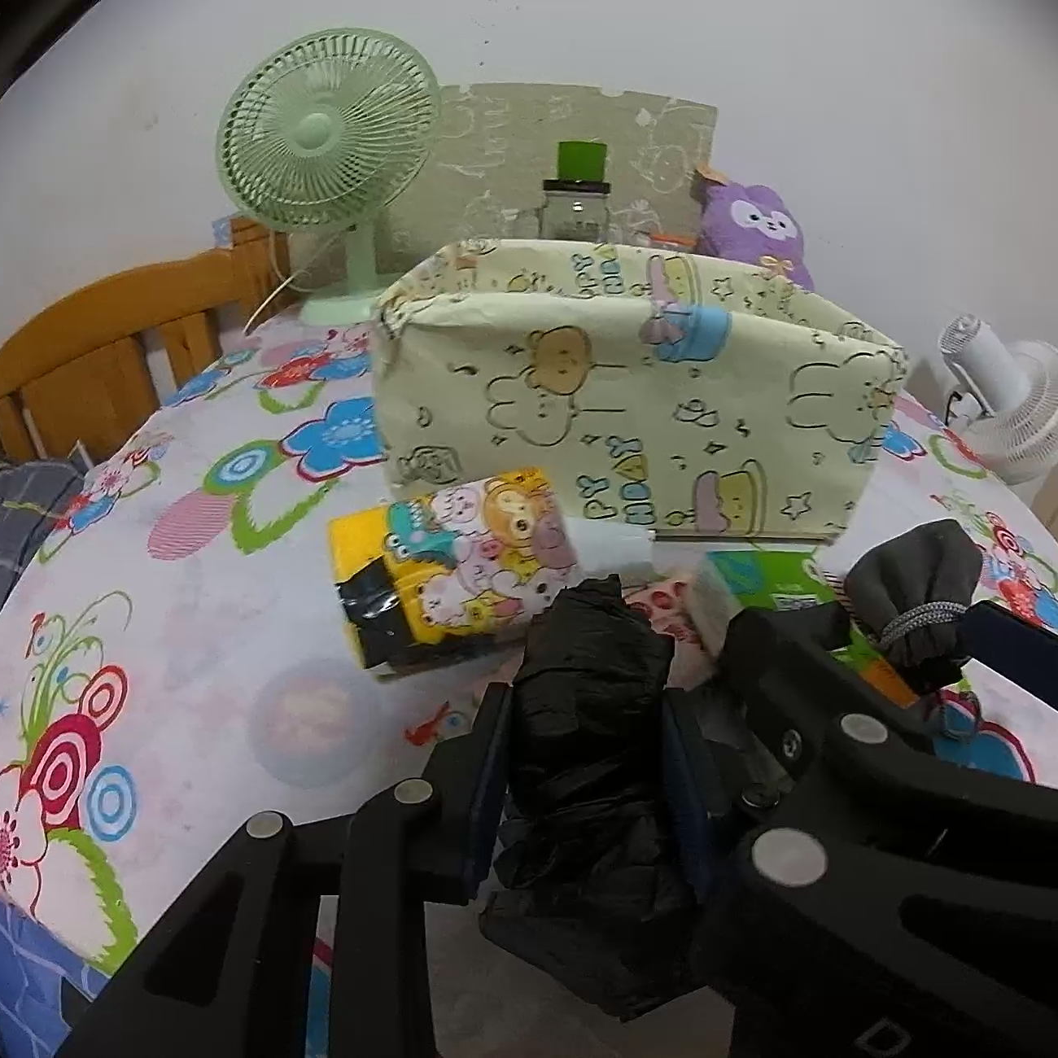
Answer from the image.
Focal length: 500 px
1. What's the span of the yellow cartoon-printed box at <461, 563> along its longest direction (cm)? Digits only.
7.2
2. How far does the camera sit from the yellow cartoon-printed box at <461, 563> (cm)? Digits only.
14.7
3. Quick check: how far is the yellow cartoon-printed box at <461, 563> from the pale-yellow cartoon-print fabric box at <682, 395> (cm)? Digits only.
9.1
